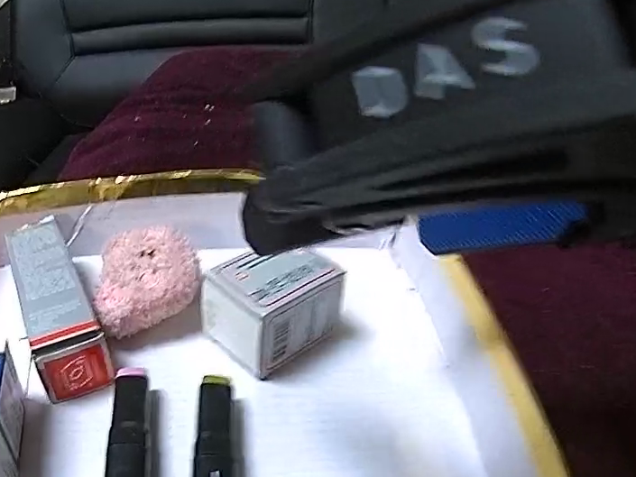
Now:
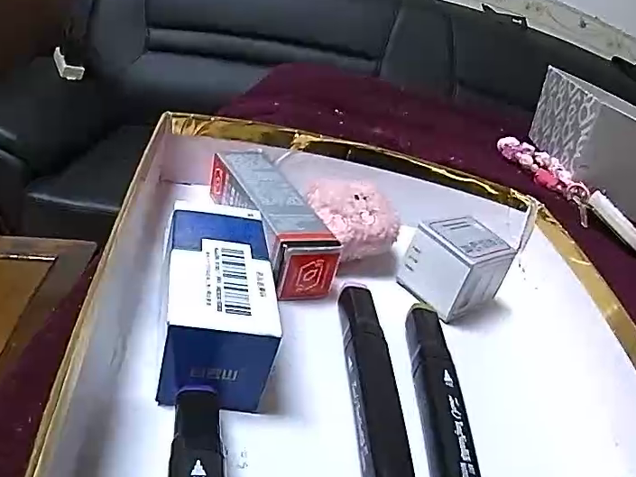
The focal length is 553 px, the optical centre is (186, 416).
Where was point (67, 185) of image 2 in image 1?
hidden
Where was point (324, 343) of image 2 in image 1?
[94, 452]
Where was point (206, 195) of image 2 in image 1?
[15, 278]
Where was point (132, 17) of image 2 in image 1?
[52, 27]
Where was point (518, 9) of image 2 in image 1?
out of view
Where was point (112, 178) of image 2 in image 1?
hidden
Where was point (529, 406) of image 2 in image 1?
[355, 472]
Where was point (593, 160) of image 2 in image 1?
hidden
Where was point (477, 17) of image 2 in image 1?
out of view
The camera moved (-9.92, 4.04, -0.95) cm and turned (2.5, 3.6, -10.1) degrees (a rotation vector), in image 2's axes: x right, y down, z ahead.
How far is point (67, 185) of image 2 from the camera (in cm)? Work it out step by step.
In image 1: hidden, so can't triangulate
Estimated depth ≈ 103.5 cm
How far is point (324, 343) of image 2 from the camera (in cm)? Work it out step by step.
In image 1: (94, 452)
Lens distortion: small
With the camera's turn undone = (94, 452) rotated by (-2.5, -3.6, 10.1) degrees = (51, 457)
Parallax in x = 51 - 324 = -273 px
Pixels from centre = 51 - 186 = -135 px
Depth = (focal length * move right - pixels from centre * move ahead) / parallax = (553 * (-9.92) - (-135) * (-0.95)) / (-273) = (-5485.76 - 128.25) / (-273) = -5614.01 / (-273) = 20.6 cm
